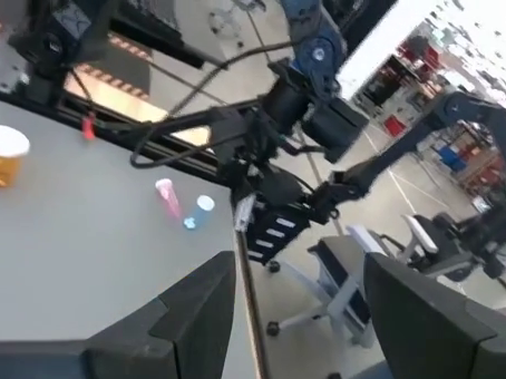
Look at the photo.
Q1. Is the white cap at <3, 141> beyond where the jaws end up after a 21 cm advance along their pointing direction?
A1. Yes

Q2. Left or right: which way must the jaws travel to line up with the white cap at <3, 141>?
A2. left

